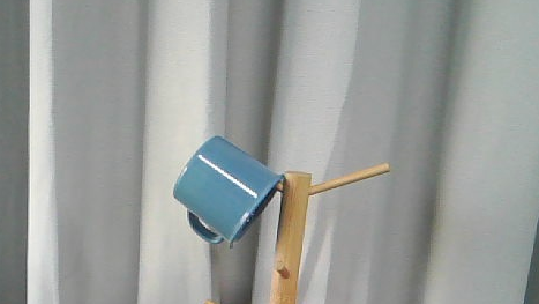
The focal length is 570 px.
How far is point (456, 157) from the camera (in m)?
0.551
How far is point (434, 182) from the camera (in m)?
0.573
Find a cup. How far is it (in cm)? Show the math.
Position in the image: (225, 187)
Opposite edges: (184, 168), (256, 216)
Apparent size = sqrt((256 - 184)**2 + (216 - 168)**2) = 87 px
Real size ~ 7.0 cm
Distance = focal length * real size / apparent size = 570 * 7.0 / 87 = 45.9 cm
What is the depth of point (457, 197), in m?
0.556
